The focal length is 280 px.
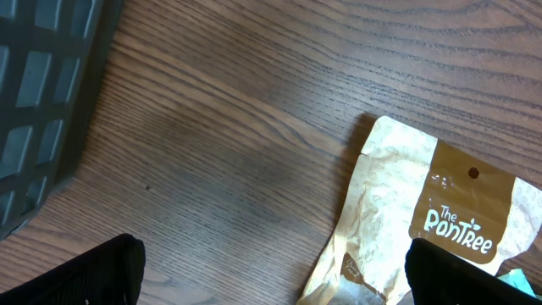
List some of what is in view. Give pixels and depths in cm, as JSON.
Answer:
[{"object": "brown pouch", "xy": [423, 221], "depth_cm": 17.3}, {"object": "basket wall", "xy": [42, 85], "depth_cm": 14.3}]

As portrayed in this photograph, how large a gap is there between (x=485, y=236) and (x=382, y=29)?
0.154 m

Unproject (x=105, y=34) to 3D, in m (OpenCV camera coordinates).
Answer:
(-0.113, -0.081, 0.185)

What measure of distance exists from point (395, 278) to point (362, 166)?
0.076 metres

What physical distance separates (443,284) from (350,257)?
0.413ft

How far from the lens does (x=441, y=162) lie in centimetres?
17.6

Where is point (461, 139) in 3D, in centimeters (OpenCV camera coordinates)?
(13.7, -1.0, 19.8)

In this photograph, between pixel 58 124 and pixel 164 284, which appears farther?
pixel 164 284

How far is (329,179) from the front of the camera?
0.208m

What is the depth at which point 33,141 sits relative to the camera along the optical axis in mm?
150

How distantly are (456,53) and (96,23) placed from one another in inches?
9.36

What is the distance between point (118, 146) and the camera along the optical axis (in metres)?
0.209

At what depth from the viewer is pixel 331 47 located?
0.190m

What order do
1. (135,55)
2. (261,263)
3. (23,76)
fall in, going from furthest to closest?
1. (261,263)
2. (135,55)
3. (23,76)

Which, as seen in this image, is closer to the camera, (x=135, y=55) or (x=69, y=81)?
(x=69, y=81)

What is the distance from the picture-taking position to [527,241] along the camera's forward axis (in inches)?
7.71

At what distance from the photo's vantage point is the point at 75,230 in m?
0.226

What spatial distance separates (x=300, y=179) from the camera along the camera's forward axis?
0.209 m
